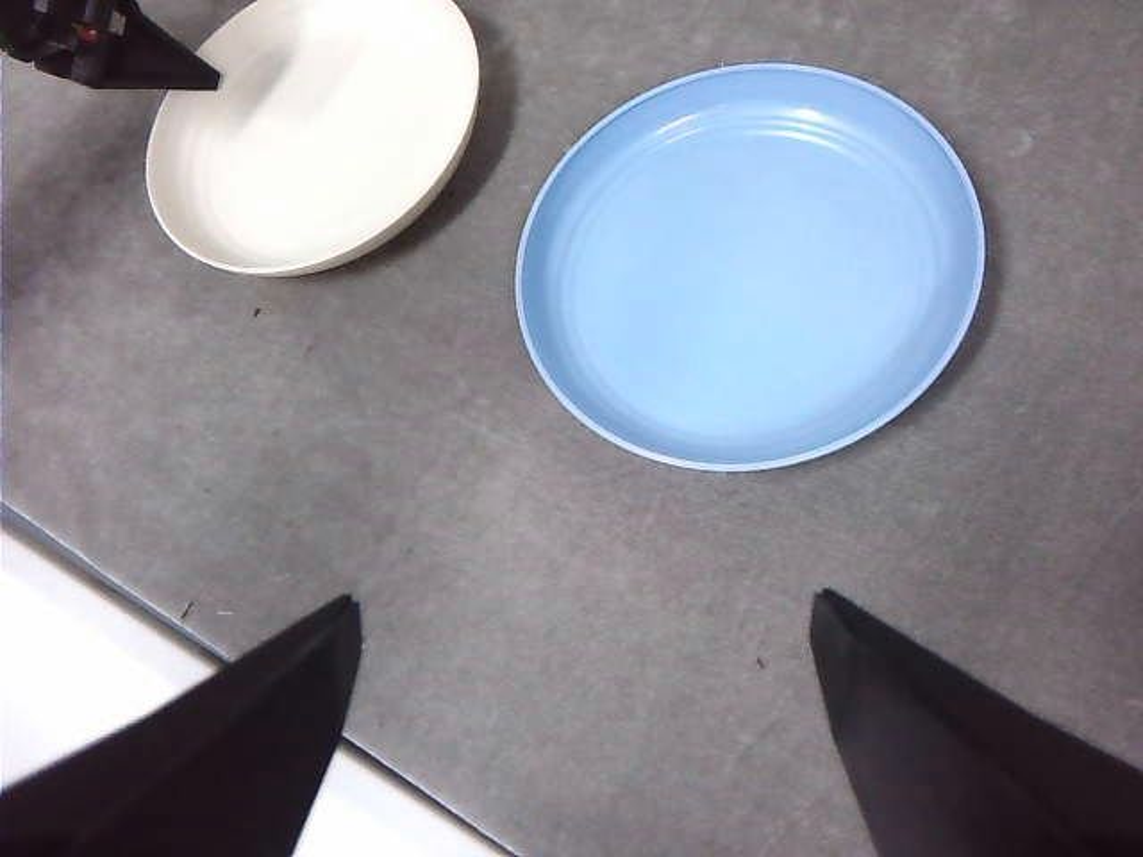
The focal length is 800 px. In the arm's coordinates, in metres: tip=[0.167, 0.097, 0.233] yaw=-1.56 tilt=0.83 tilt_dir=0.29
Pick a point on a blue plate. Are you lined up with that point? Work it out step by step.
Blue plate: at (752, 259)
Going straight down, the gripper lands at: (741, 718)
Offset right in the picture ≈ 0.021 m
Offset up in the picture ≈ 0.197 m
Picture right, in the arm's axes = (cos(yaw), sin(yaw)) = (cos(-1.56), sin(-1.56)) = (0.011, -1.000)
Picture up, in the arm's axes = (-sin(yaw), cos(yaw)) = (1.000, 0.011)
Move = offset right * picture right + offset up * picture up = 0.021 * (0.011, -1.000) + 0.197 * (1.000, 0.011) = (0.197, -0.019) m
Target = tip + move = (0.167, 0.097) + (0.197, -0.019) = (0.364, 0.078) m
Distance to move = sqrt(0.197^2 + (-0.019)^2) = 0.198 m
Lined up (within 0.02 m)? 0.198 >= 0.02, so no
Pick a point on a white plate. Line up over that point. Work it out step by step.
White plate: at (331, 133)
Going straight down, the gripper lands at: (741, 718)
Offset right in the picture ≈ -0.206 m
Offset up in the picture ≈ 0.314 m
Picture right, in the arm's axes = (cos(yaw), sin(yaw)) = (cos(-1.56), sin(-1.56)) = (0.011, -1.000)
Picture up, in the arm's axes = (-sin(yaw), cos(yaw)) = (1.000, 0.011)
Move = offset right * picture right + offset up * picture up = -0.206 * (0.011, -1.000) + 0.314 * (1.000, 0.011) = (0.312, 0.209) m
Target = tip + move = (0.167, 0.097) + (0.312, 0.209) = (0.479, 0.306) m
Distance to move = sqrt(0.312^2 + 0.209^2) = 0.376 m
Lined up before moving (within 0.02 m)? 0.376 >= 0.02, so no
